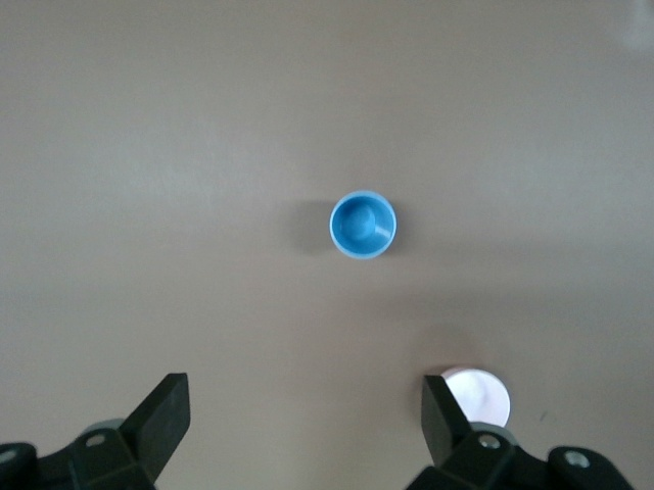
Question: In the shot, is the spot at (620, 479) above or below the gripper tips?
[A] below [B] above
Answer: A

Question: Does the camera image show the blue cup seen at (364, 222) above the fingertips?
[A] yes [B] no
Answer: A

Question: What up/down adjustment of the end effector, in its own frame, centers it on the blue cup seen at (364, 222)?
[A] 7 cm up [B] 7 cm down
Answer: A

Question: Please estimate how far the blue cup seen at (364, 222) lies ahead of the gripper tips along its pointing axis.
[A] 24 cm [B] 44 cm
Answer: B

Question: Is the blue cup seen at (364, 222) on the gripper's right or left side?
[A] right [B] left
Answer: A

